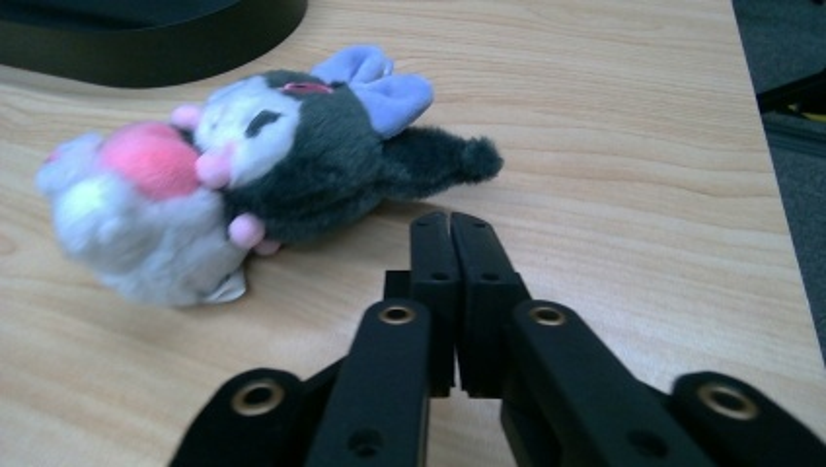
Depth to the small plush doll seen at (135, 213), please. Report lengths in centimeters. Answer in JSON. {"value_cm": 10.5}
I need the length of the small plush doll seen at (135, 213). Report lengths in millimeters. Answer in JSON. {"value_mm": 53}
